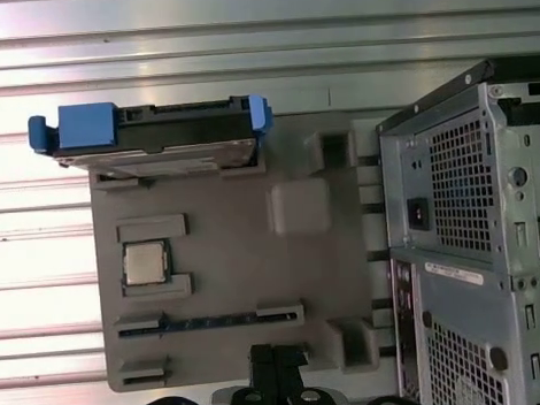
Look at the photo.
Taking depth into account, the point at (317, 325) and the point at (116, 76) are 0.264 meters apart.
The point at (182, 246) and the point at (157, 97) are 0.126 meters apart.
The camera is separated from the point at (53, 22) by 0.369 meters.
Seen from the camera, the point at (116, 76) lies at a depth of 0.372 meters.
